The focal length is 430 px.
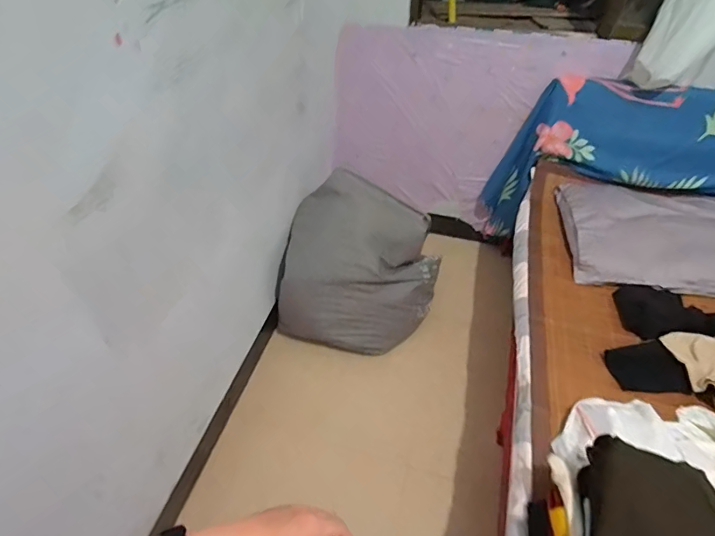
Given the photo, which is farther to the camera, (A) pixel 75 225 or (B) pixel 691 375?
(B) pixel 691 375

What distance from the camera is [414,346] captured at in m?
1.626

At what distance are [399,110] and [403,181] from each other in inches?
12.23

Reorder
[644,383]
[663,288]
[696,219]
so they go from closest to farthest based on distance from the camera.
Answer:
[644,383] → [663,288] → [696,219]

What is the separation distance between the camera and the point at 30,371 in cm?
73.7

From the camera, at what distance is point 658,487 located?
0.593 meters

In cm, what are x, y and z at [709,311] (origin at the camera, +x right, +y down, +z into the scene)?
(99.6, 12.2, 121.5)

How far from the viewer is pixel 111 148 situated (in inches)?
28.04

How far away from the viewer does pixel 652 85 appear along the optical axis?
1342mm

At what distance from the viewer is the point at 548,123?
61.53 inches

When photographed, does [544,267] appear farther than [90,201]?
Yes

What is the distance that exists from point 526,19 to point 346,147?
0.872 m

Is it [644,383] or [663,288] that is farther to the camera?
[663,288]

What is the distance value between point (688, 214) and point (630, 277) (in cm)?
39.6

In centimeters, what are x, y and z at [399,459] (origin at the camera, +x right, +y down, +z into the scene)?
(12.9, 59.0, 132.1)

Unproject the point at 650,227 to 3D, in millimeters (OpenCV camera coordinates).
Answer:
(985, -137, 1444)

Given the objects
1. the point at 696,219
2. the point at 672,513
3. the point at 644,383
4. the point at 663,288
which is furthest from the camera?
the point at 696,219

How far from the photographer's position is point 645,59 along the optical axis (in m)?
1.312

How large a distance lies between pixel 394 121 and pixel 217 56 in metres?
1.053

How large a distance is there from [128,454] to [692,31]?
1.870m

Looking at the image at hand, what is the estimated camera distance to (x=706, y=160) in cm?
146.6

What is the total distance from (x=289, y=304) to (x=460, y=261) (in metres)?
0.927

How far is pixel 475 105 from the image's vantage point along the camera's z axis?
172.1cm
